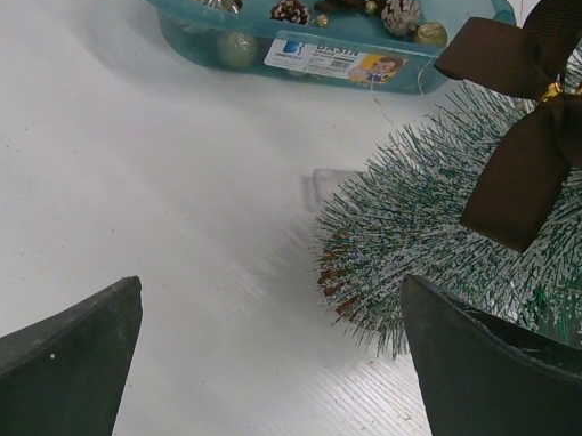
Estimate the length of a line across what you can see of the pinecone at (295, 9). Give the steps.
Real span ≈ 3.5 cm
Endpoints: (274, 6), (309, 12)
Span in the image = √((309 − 274)² + (12 − 6)²) = 36 px
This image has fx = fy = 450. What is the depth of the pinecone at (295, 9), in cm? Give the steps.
Depth = focal length × real span ÷ span in the image = 450 × 3.5 ÷ 36 = 43.8 cm
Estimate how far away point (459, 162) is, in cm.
19.8
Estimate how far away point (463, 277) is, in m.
0.21
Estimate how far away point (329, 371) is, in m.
0.34
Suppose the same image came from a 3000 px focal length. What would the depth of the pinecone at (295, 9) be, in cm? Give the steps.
Depth = focal length × real span ÷ span in the image = 3000 × 3.5 ÷ 36 = 291.7 cm
